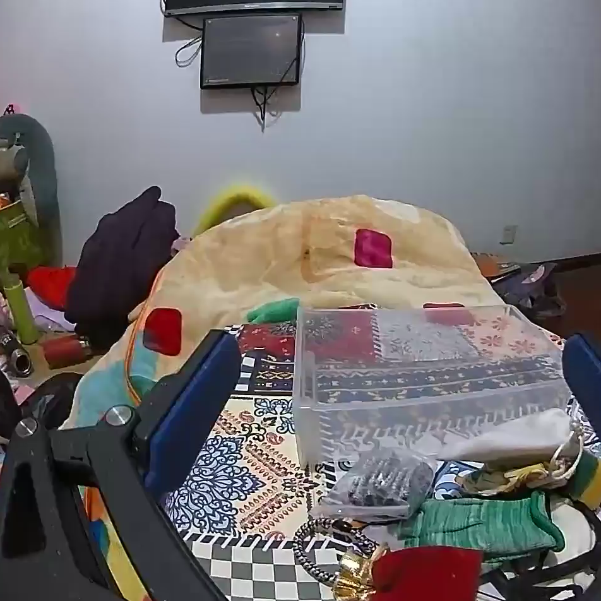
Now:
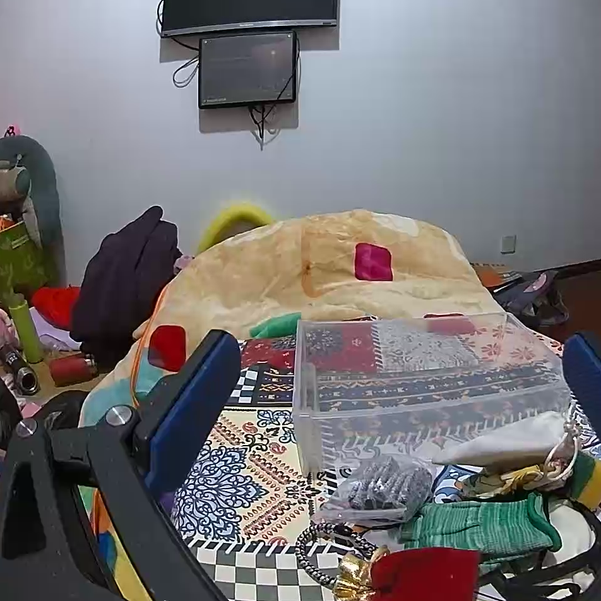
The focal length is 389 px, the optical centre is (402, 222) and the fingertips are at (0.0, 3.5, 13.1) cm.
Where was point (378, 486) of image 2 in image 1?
[379, 481]
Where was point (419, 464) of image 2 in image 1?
[420, 458]
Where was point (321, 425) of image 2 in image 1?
[320, 416]
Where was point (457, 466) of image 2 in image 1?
[458, 462]
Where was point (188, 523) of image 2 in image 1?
[183, 515]
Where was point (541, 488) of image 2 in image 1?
[544, 486]
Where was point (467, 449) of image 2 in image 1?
[472, 445]
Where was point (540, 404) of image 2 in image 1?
[542, 400]
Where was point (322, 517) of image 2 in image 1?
[320, 512]
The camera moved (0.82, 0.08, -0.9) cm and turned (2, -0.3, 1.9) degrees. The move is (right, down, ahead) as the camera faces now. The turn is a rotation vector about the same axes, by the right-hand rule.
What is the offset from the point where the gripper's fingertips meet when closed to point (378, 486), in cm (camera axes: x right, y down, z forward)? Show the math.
Match in image 1: (379, 481)
Lens distortion: too large to triangulate
Depth ~ 23.5 cm
Right of the camera ~ -1.8 cm
Down from the camera ~ 19.2 cm
From the fingertips = (right, down, depth) - fingertips = (-1.8, 19.2, 23.5) - (0.0, 3.5, 13.1) = (-1.8, 15.7, 10.4) cm
If I closed now, would that point be between the fingertips? no
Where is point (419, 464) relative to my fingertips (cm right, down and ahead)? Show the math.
Match in image 1: (420, 458)
Lens distortion: too large to triangulate
Depth ~ 27.9 cm
Right of the camera ~ 1.4 cm
Down from the camera ~ 20.1 cm
From the fingertips = (right, down, depth) - fingertips = (1.4, 20.1, 27.9) - (0.0, 3.5, 13.1) = (1.4, 16.6, 14.8) cm
If I closed now, would that point be between the fingertips? no
